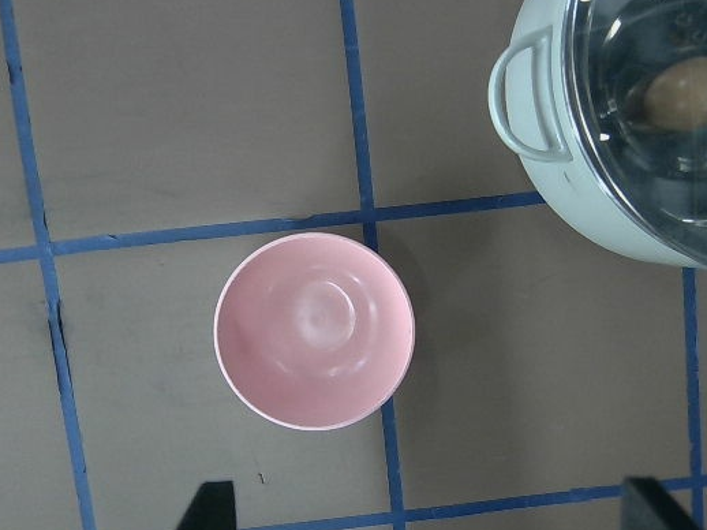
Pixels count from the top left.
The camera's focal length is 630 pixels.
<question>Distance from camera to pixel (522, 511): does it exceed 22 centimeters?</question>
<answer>Yes.</answer>
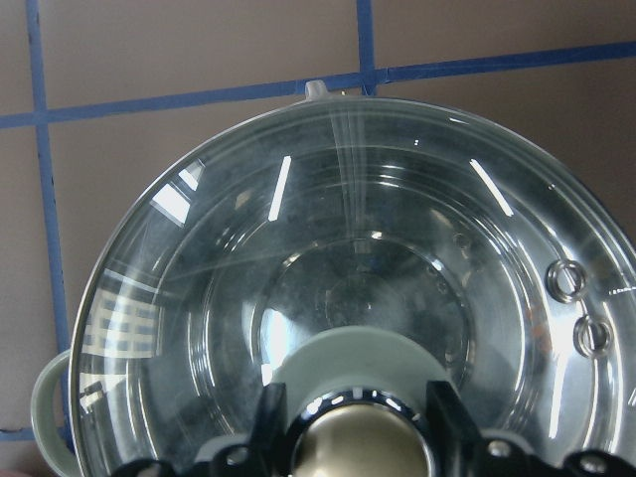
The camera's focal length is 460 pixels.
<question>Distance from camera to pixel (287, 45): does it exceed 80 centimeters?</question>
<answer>No.</answer>
